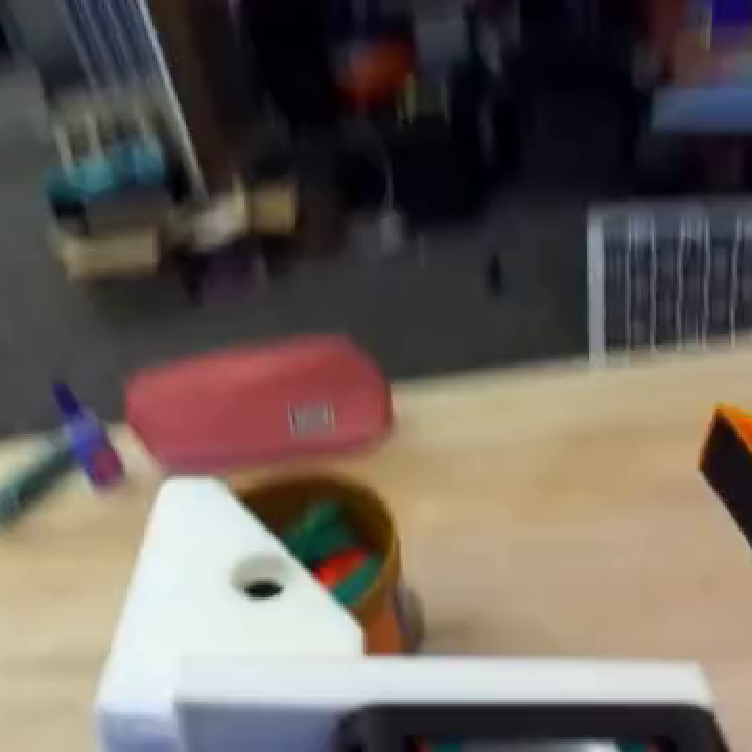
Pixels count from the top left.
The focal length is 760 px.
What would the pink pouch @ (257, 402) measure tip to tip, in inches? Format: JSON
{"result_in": 9.2}
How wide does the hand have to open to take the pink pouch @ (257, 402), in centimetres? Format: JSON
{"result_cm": 10.5}
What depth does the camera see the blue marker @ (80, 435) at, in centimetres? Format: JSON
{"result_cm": 68.0}
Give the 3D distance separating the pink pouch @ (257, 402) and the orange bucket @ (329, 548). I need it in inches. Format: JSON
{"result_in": 8.0}
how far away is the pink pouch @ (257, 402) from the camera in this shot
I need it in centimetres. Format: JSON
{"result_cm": 64.6}
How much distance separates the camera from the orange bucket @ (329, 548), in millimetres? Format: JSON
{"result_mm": 476}
